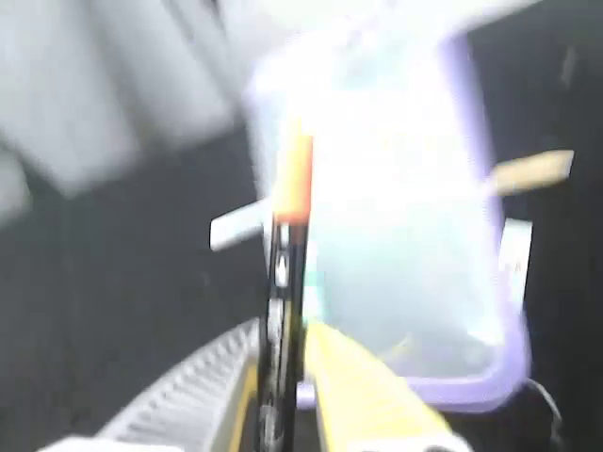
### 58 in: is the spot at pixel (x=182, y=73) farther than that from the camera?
No.

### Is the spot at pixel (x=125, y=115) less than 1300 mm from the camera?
Yes.

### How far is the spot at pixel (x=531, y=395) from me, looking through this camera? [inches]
Approx. 8.9 in.

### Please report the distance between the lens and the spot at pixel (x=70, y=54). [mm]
Approx. 516 mm.

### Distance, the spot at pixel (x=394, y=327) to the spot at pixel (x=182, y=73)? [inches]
Approx. 18.9 in.

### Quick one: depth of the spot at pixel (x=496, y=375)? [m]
Approx. 0.236 m.

